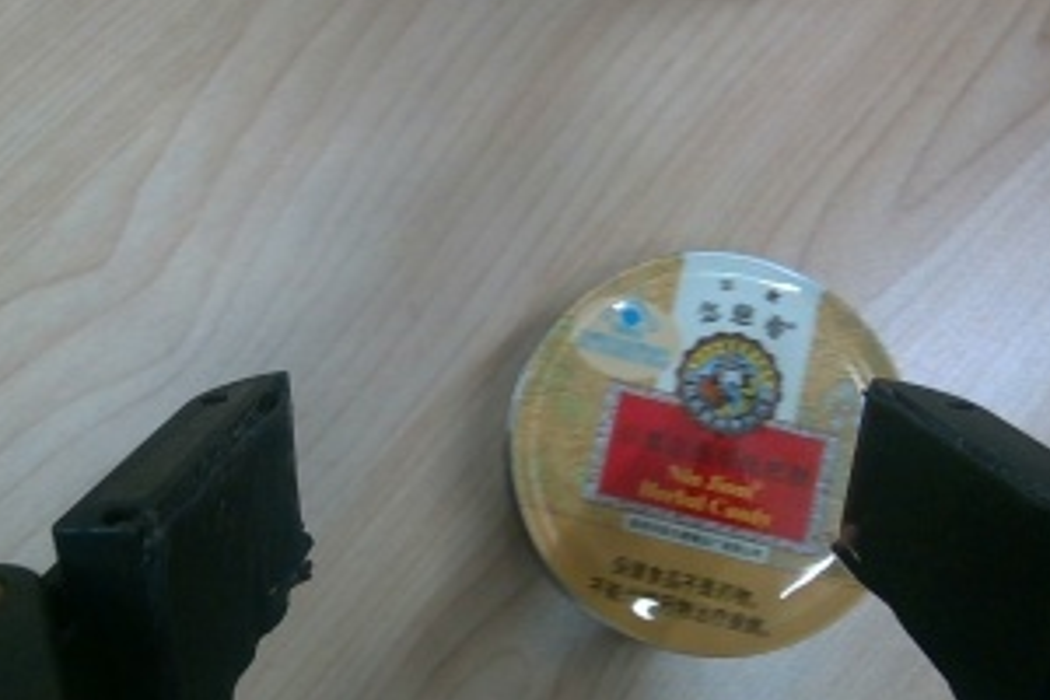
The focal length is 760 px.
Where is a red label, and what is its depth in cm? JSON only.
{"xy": [729, 477], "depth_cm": 12.9}
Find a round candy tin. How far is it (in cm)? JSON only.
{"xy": [701, 369], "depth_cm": 13.2}
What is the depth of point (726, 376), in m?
0.132
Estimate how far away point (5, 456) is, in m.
0.156
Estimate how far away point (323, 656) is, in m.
0.150
